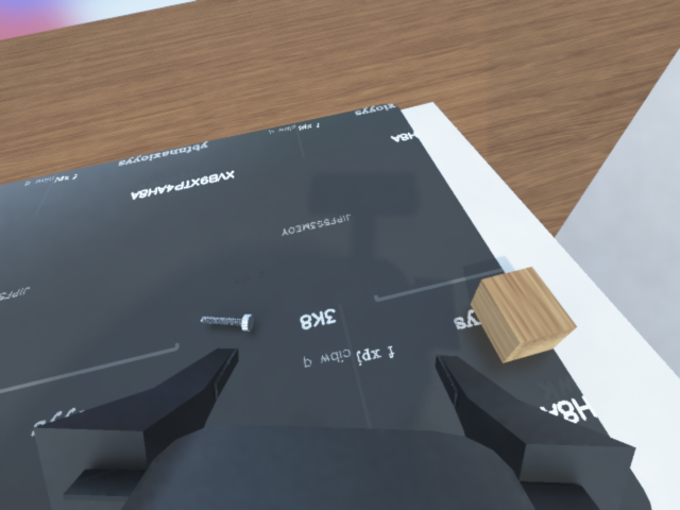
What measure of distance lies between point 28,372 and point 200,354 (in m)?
0.10

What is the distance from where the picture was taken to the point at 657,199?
42.9cm

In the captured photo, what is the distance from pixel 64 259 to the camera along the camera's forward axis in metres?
0.24

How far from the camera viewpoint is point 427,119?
30.5cm

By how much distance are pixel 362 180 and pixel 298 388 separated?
0.16m

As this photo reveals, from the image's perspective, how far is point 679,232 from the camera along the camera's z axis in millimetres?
413

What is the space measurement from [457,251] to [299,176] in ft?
0.46

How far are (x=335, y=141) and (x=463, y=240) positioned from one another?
15.0 cm

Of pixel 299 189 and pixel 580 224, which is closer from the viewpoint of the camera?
pixel 299 189

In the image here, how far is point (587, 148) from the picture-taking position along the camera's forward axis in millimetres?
1521

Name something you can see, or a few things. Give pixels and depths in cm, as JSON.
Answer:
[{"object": "block", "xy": [521, 313], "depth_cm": 15.6}, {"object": "bolt", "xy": [245, 322], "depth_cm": 18.7}]

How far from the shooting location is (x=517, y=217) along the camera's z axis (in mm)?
225

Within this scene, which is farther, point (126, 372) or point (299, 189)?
point (299, 189)

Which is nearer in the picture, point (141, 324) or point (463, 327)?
point (463, 327)

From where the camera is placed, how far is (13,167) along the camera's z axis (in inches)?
75.08

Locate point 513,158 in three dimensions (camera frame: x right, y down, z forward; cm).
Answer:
(80.7, -44.7, 152.7)

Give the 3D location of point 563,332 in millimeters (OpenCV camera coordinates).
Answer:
(102, 35, 150)

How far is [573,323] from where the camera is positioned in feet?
0.49
